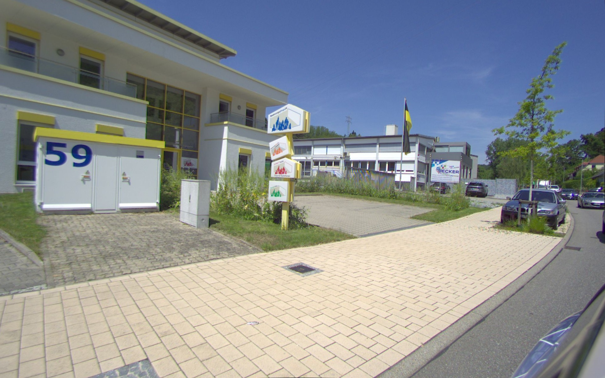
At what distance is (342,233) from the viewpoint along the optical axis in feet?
26.5

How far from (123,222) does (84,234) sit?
131 cm

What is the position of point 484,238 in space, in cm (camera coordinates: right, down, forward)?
(503, 138, 845)

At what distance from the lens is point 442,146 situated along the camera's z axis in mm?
43036

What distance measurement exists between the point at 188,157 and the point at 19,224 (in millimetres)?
13606

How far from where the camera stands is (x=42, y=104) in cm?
1172

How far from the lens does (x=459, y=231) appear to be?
9440 millimetres

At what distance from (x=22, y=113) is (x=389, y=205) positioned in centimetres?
1641

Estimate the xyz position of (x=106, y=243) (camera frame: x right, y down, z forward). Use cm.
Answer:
(-355, 104, 579)

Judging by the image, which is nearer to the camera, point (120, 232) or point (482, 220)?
point (120, 232)

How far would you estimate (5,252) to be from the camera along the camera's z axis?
499 centimetres

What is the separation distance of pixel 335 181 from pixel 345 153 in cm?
1697

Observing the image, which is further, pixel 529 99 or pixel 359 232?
pixel 529 99

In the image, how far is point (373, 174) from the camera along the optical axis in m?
27.3

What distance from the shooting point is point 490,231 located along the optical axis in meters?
9.85

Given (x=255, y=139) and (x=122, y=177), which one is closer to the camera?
(x=122, y=177)

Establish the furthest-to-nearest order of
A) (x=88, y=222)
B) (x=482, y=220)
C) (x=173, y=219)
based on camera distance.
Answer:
(x=482, y=220) → (x=173, y=219) → (x=88, y=222)

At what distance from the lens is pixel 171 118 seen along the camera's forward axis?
73.0ft

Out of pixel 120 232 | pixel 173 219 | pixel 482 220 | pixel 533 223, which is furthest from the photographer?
pixel 482 220

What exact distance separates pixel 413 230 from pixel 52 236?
882 centimetres

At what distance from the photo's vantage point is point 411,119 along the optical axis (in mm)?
24699

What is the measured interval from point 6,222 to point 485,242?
11106mm

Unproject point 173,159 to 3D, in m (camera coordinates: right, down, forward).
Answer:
(-8.94, -1.79, 22.38)
